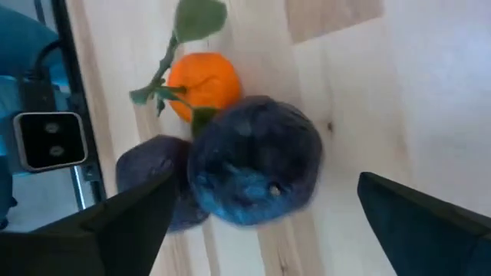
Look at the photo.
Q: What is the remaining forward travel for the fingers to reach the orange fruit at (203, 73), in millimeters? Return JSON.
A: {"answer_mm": 43}
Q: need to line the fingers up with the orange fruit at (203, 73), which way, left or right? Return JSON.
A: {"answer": "left"}
